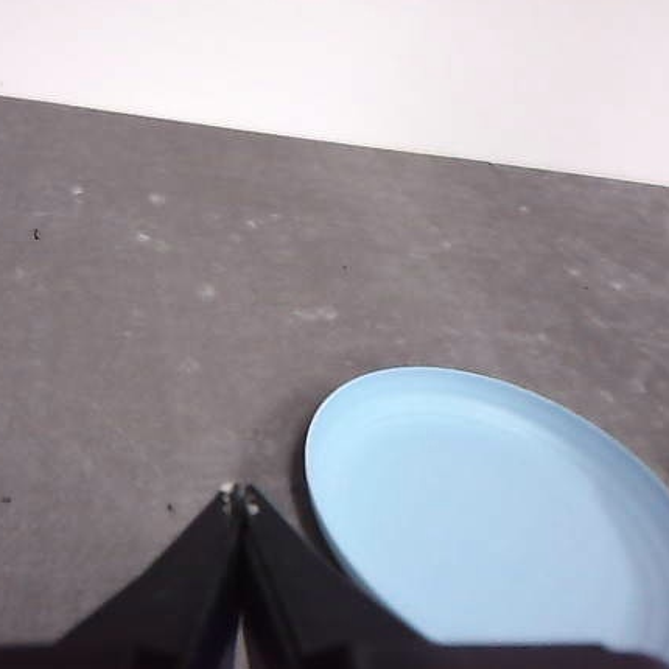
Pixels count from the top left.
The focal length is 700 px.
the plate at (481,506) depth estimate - 37.0 cm.
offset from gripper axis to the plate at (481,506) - 12.6 cm right and 12.6 cm down.
